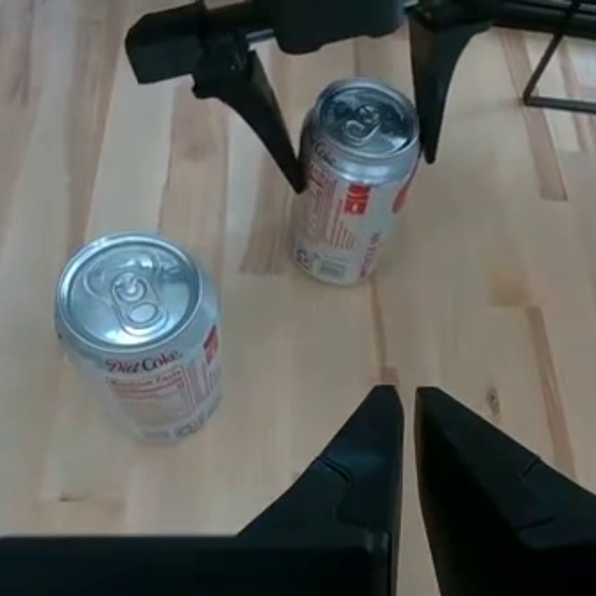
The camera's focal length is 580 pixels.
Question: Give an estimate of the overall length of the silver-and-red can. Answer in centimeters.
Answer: 12.5

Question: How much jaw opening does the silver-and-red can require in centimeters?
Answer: 5.4

